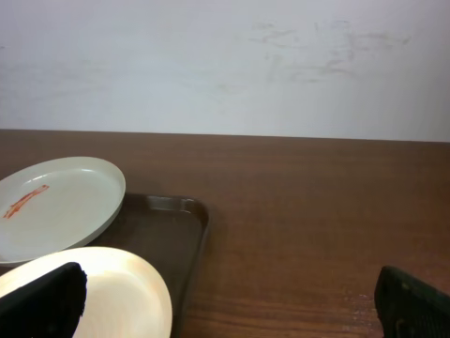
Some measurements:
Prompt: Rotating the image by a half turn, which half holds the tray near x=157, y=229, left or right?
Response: Right.

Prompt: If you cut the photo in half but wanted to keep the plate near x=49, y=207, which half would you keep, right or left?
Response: Left.

